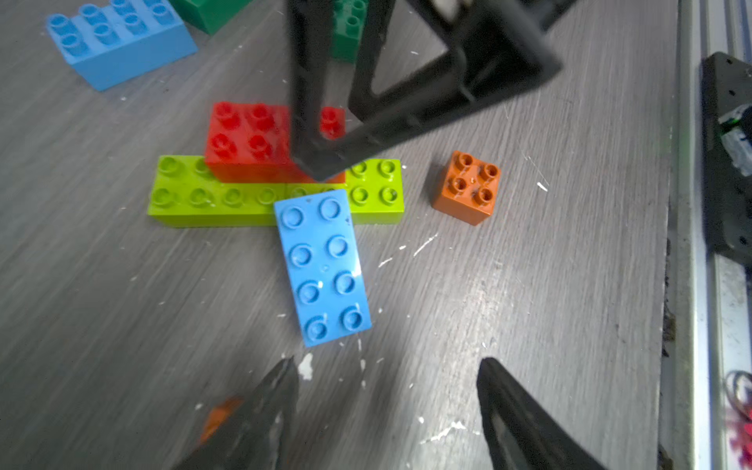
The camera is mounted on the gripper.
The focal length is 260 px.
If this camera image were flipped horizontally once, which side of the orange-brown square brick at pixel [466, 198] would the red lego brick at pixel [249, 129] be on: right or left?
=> right
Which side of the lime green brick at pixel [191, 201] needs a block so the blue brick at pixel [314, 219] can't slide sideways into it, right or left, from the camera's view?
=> right
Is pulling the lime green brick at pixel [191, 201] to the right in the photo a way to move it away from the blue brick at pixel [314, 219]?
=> no
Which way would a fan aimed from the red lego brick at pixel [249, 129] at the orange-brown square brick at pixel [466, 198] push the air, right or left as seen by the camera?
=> right
